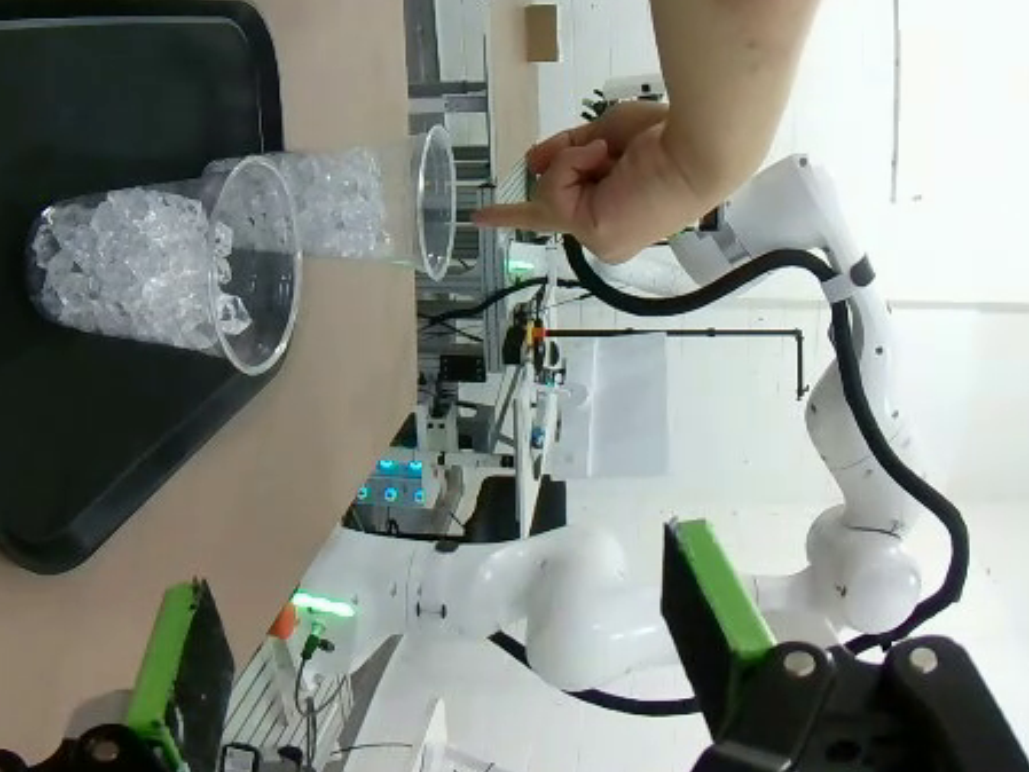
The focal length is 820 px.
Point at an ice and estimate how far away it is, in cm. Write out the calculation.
Location: (124, 257)
Opposite edges: (131, 337), (156, 187)
Size in pixels = sqrt((156 - 131)**2 + (337 - 187)**2) = 152 px
Physical size ~ 6.5 cm
Depth = focal length * physical size / size in pixels = 820 * 6.5 / 152 = 35.1 cm
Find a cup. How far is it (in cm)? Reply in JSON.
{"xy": [189, 264], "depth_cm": 32.0}
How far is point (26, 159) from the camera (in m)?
0.34
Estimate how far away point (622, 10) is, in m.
3.52
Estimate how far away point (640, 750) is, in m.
2.52
